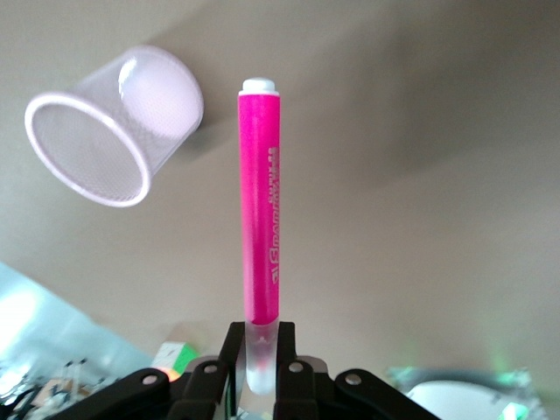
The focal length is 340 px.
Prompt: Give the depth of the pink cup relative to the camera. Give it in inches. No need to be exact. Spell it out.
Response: Eight inches.

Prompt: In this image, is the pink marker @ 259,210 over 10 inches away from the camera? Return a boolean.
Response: False

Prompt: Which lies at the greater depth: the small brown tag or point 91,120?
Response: Can't see any small brown tag.

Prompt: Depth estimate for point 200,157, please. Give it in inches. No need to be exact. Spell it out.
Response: Thirteen inches.

